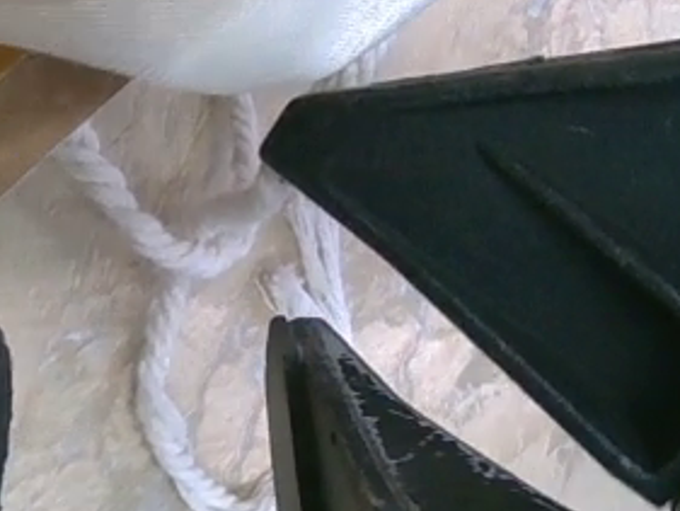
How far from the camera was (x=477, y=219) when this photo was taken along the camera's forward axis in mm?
164

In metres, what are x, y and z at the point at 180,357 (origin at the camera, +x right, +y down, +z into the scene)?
(-0.038, 0.023, 0.241)

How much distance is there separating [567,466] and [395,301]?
0.116m

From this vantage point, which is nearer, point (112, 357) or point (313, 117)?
point (313, 117)

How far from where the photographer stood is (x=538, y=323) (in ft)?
0.535

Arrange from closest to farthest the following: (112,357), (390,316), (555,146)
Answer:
(555,146)
(112,357)
(390,316)

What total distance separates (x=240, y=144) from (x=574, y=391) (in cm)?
11.5

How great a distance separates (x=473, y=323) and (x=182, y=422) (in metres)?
0.103

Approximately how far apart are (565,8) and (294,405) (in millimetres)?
251

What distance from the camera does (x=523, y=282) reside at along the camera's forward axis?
0.163 m

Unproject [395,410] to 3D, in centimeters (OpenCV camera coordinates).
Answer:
(0.5, 1.6, 11.3)

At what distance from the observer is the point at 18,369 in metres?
0.210

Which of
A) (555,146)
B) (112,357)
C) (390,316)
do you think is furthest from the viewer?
(390,316)

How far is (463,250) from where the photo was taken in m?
0.166

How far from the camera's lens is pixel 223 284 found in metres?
0.249

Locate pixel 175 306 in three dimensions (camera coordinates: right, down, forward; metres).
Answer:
(-0.038, 0.011, 0.238)

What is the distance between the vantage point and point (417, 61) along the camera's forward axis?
0.290 meters

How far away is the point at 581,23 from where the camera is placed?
0.349 meters

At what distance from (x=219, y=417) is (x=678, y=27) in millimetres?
245

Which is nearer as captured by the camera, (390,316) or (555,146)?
(555,146)

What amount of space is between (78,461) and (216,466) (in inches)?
1.60

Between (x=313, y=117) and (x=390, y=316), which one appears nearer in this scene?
(x=313, y=117)

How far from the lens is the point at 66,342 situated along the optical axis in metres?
0.218
